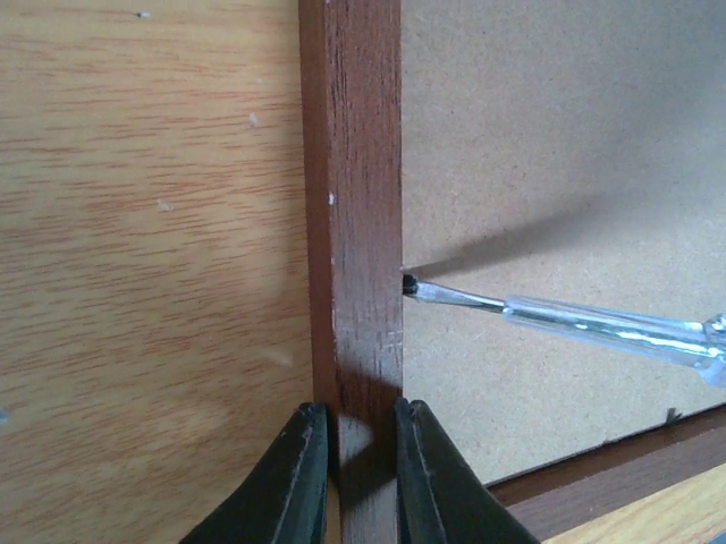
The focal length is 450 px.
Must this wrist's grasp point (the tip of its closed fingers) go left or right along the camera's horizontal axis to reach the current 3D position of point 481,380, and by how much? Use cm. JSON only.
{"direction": "right", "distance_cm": 3.1}

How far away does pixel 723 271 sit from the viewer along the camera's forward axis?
15.2 cm

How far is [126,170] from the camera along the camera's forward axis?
3.11 inches

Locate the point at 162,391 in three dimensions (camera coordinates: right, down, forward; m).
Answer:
(-0.039, 0.024, 0.087)

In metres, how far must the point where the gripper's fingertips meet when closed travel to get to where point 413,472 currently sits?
0.031

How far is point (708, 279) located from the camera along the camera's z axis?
14.9 centimetres

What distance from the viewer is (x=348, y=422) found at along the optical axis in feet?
0.266

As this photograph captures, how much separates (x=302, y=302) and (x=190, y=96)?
0.046m

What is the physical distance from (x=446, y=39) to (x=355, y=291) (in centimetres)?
5.9

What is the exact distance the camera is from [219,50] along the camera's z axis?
3.23 inches

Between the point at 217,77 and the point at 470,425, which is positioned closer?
the point at 217,77

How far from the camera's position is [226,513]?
55mm

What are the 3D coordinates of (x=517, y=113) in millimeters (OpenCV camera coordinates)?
(38, -37, 106)

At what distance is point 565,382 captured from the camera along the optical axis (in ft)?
0.420

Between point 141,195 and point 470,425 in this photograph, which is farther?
point 470,425

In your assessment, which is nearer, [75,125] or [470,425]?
[75,125]

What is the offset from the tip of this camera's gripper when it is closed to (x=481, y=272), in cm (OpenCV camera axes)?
(3.0, -3.3, 1.4)

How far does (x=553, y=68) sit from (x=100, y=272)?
11.0 centimetres

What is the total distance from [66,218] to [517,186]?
9.7cm

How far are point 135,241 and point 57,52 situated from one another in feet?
0.108

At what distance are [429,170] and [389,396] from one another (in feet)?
0.163

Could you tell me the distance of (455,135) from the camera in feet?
0.329

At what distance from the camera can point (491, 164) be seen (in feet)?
0.346

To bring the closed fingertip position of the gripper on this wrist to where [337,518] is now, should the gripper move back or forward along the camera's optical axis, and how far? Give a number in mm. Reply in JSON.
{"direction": "back", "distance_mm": 42}

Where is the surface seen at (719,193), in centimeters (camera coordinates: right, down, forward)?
(11.7, -2.5, 14.3)
